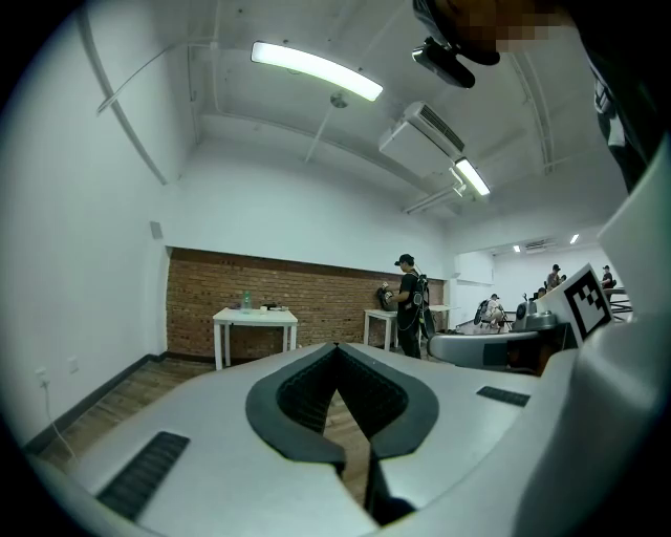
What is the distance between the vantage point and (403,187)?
9.526 ft

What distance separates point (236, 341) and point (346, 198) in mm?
2669

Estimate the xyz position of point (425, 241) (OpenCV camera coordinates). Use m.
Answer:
(2.126, -0.602, 3.404)

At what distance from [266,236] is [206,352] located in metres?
1.714

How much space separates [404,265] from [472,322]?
4407 millimetres

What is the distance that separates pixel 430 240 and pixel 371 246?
6.360ft

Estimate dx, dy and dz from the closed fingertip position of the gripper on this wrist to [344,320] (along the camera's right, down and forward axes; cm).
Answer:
(15.1, 78.4, 231.7)

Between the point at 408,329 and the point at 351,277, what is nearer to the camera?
the point at 408,329

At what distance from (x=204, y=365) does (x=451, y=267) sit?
5.323 metres

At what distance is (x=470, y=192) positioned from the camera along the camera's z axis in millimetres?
2475

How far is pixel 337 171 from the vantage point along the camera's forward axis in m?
2.512

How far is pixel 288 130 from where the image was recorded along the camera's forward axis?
1.725 m

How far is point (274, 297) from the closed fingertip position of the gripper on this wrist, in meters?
2.102

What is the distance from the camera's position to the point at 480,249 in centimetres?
301.1

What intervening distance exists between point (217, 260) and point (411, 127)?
2773 mm

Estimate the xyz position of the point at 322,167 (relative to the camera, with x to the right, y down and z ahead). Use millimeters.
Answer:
(-198, -1674, 2394)

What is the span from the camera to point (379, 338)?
2.638 metres

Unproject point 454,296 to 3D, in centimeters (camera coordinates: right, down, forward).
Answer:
(326.9, 78.8, 369.1)

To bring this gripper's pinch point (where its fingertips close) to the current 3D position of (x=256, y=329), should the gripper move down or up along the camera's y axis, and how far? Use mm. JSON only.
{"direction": "down", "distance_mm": 754}

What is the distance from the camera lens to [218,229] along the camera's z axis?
65.61 inches

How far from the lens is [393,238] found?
2920 millimetres

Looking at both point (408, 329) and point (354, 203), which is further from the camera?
point (354, 203)

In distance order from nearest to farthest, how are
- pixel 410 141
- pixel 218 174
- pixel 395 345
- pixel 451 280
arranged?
pixel 410 141, pixel 218 174, pixel 395 345, pixel 451 280

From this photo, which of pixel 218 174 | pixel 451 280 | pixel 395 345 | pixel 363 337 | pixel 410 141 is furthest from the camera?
pixel 451 280

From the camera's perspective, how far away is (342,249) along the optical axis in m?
2.391

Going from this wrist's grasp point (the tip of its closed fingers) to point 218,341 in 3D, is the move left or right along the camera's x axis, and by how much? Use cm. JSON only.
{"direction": "left", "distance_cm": 109.0}

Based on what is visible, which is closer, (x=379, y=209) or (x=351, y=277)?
(x=351, y=277)
